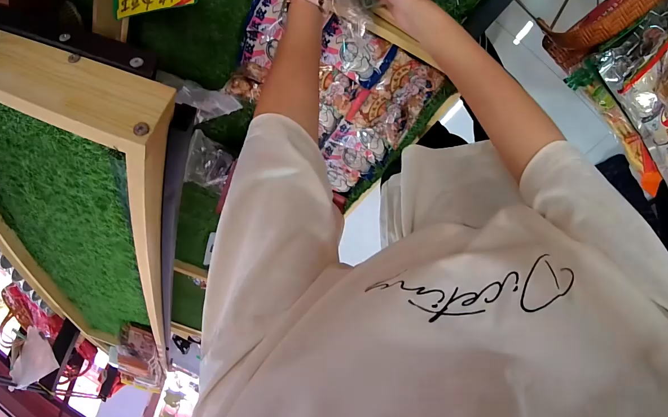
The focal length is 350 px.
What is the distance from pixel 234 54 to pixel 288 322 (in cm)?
53.6

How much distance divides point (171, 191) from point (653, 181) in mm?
988

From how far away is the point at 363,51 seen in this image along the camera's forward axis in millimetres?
523

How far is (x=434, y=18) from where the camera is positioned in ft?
1.036

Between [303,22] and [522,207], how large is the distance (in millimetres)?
299

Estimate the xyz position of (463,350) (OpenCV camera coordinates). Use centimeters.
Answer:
(8.3, 9.6, 20.5)

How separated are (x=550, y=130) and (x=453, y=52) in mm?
126

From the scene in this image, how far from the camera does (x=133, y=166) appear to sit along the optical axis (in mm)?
215

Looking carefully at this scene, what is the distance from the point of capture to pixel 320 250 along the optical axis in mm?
315

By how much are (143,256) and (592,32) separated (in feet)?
2.521

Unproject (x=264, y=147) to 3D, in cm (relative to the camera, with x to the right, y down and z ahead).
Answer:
(-6.2, -5.3, 29.8)

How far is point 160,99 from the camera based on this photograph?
0.716 ft

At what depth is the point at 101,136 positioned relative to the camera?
191 mm

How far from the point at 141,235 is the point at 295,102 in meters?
0.203

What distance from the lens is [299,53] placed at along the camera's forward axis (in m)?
0.339

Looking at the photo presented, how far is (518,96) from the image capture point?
278mm

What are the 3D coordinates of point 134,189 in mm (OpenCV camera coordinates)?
(-156, -12, 237)

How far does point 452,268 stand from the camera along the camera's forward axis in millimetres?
251
